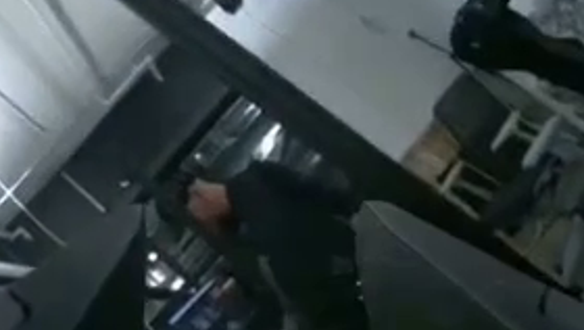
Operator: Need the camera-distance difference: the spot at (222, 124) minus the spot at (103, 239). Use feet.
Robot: ~16.3 ft
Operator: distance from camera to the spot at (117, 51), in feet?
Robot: ~15.9 ft
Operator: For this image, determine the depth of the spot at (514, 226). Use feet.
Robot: ~12.2 ft
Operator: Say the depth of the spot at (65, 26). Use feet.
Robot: ~13.3 ft
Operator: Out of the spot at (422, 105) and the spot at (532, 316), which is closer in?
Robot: the spot at (532, 316)
